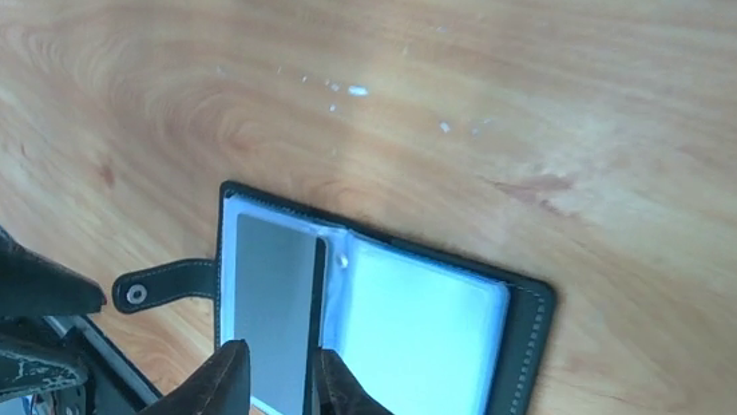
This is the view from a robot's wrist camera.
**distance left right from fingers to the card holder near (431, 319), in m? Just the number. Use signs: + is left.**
-0.049

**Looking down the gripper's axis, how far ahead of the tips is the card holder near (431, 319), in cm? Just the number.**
3.4

